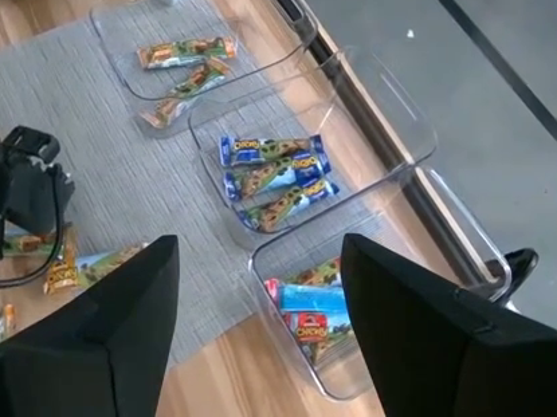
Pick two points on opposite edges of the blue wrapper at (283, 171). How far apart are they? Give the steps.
Physical size: about 14.0 cm
Opposite edges: (224, 188), (327, 159)
Apparent size = sqrt((327 - 224)^2 + (188 - 159)^2) = 107 px
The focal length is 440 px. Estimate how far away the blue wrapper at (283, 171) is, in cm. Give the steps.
Depth = focal length * physical size / apparent size = 440 * 14.0 / 107 = 57.6 cm
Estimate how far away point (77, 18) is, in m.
0.670
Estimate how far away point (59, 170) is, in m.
0.446
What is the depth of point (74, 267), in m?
0.493
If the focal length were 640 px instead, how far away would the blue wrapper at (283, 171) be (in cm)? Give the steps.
Depth = focal length * physical size / apparent size = 640 * 14.0 / 107 = 83.7 cm
